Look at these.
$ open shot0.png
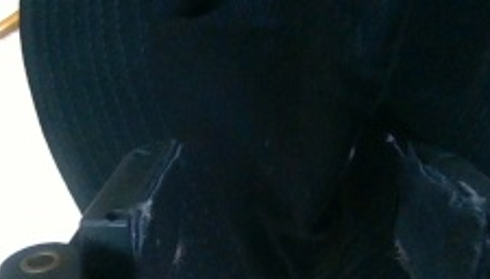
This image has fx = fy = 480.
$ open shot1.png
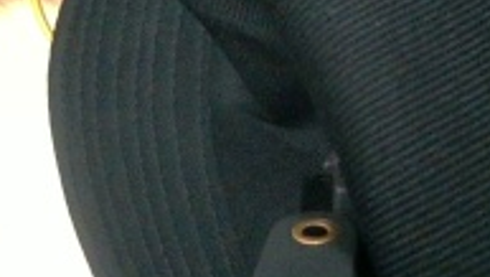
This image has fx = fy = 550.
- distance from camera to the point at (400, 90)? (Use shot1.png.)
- Roughly 2.5 inches.
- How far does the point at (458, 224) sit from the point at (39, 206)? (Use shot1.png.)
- Roughly 17.0 inches.
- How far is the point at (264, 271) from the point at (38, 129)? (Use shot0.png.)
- Roughly 4.5 inches.
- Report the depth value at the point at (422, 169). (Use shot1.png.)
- Roughly 2.5 inches.
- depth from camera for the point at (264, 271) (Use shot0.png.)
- Roughly 7.0 inches.
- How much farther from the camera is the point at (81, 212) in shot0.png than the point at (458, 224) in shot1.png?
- 5.3 inches.
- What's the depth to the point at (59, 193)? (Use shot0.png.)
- Roughly 7.8 inches.
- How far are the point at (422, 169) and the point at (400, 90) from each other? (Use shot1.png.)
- Roughly 0.4 inches.
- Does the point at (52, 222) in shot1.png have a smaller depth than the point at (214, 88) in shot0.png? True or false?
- False.
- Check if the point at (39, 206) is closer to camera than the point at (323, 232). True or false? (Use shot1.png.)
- False.
